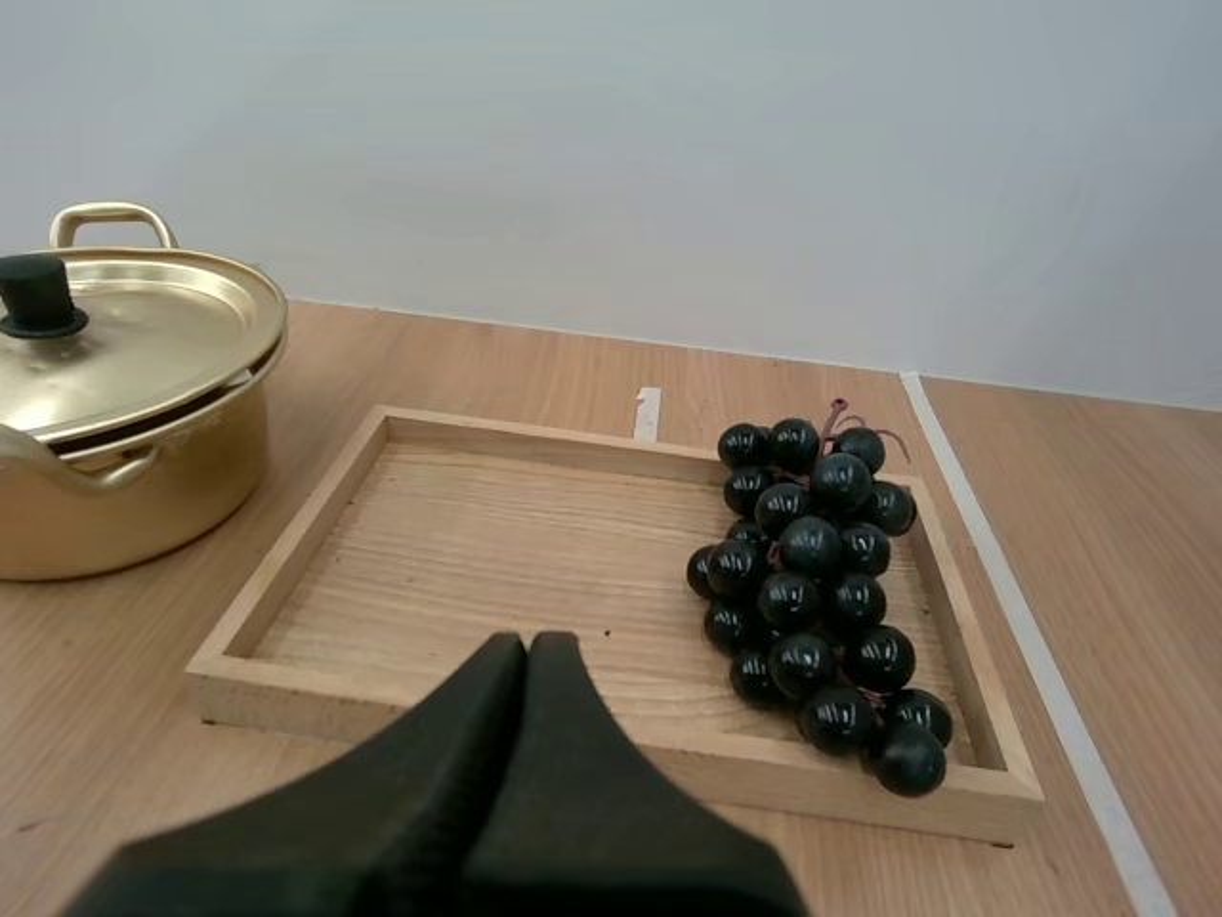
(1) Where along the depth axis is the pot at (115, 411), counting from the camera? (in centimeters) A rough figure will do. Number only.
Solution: 25
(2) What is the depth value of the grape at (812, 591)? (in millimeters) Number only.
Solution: 239
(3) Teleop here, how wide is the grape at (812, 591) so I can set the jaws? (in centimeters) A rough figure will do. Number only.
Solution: 2
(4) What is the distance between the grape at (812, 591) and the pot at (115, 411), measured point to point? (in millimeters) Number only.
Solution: 237
